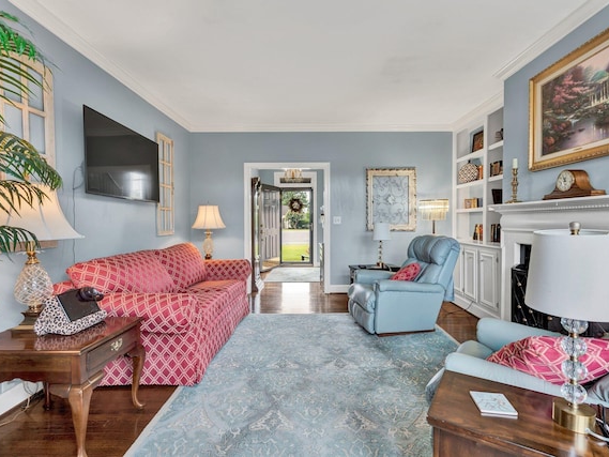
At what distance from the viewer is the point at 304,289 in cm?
548

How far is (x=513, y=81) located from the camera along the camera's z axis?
3.01 metres

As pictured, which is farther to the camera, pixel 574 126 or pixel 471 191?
pixel 471 191

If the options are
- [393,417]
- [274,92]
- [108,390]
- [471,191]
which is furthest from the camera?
[471,191]

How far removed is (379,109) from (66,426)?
4336 millimetres

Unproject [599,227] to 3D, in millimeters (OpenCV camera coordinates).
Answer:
(1970, -7, 2061)

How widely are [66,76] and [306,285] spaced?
4.41 m

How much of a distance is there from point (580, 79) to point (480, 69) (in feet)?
3.34

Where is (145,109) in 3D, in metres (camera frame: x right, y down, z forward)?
(-1.84, -1.37, 3.70)

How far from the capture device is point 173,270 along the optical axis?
3.28 metres

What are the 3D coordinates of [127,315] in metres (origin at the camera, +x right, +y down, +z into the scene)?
(-1.14, 0.56, 2.08)

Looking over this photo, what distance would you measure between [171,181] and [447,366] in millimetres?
4070

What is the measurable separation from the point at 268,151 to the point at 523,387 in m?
4.46

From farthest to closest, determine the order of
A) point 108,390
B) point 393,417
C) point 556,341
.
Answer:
point 108,390, point 393,417, point 556,341

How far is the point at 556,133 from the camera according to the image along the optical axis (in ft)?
8.12

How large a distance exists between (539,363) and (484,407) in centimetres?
38

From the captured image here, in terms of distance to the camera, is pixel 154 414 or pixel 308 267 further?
pixel 308 267

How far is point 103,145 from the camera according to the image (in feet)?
9.31

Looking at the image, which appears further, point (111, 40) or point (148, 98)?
point (148, 98)

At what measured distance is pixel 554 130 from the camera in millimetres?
2484

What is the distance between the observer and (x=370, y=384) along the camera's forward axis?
2.30m

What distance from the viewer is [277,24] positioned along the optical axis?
94.6 inches

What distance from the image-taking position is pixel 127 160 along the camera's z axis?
317 centimetres
